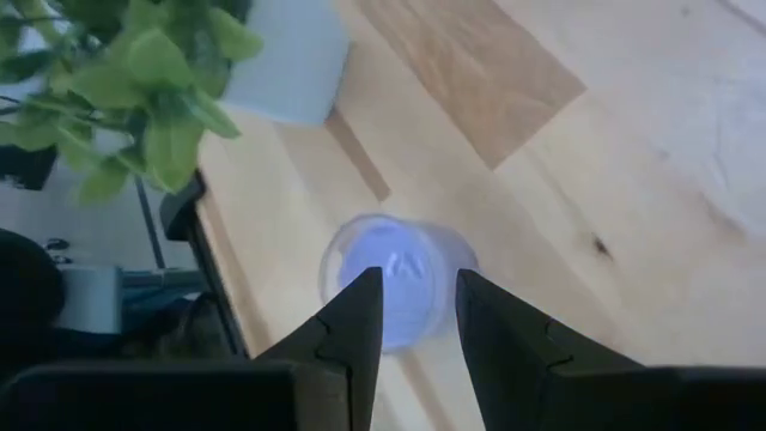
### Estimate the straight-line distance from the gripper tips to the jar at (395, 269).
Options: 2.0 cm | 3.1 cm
3.1 cm

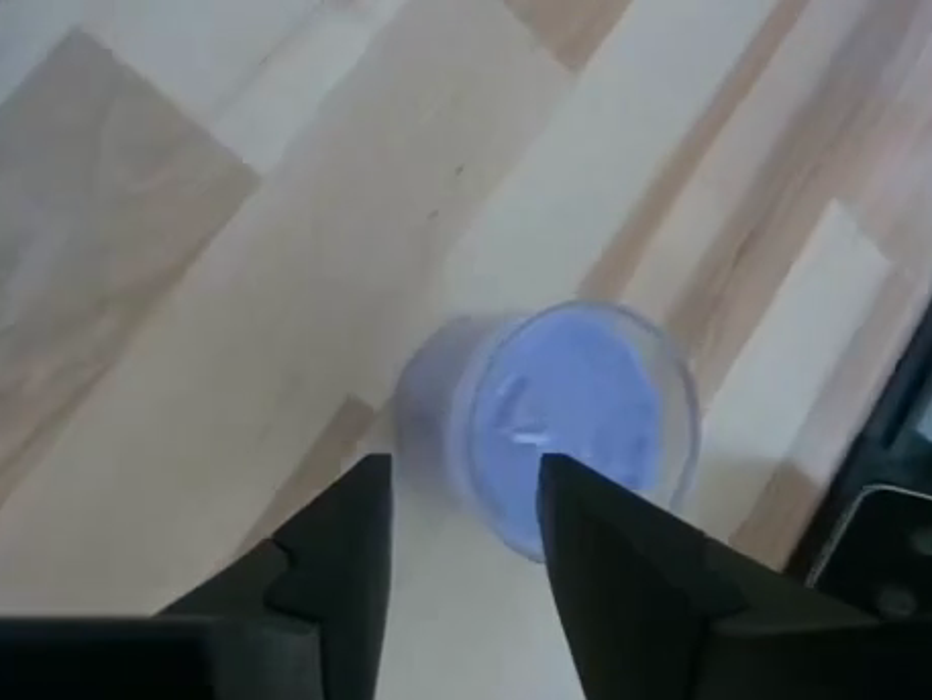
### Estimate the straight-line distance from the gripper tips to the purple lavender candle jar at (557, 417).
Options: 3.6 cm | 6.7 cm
3.6 cm

